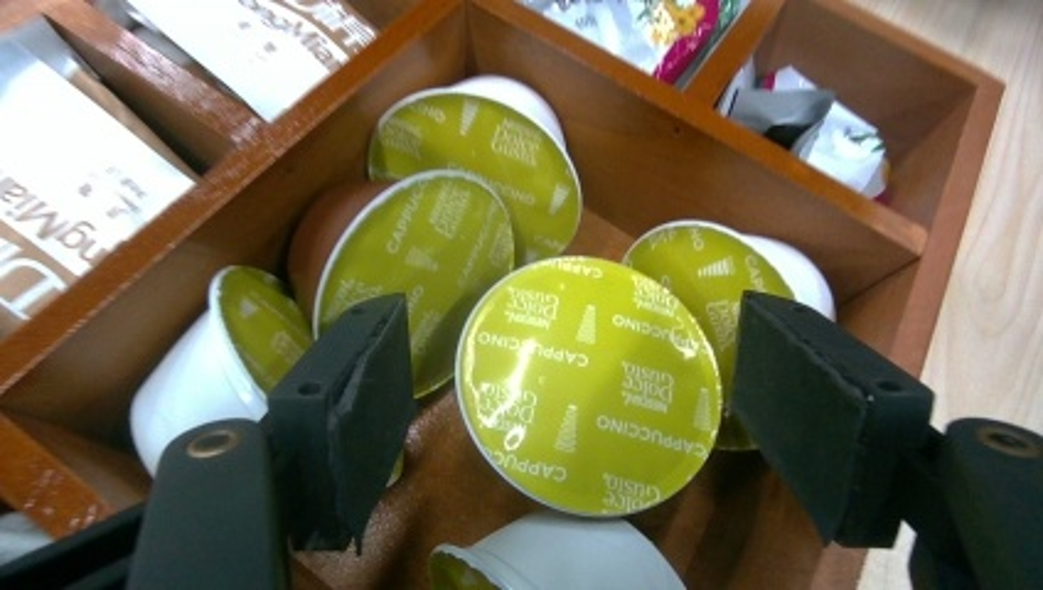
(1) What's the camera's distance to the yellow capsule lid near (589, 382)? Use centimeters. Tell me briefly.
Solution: It's 10.4 cm away.
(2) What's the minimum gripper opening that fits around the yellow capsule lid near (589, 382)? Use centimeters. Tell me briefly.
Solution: Something like 5.3 cm.
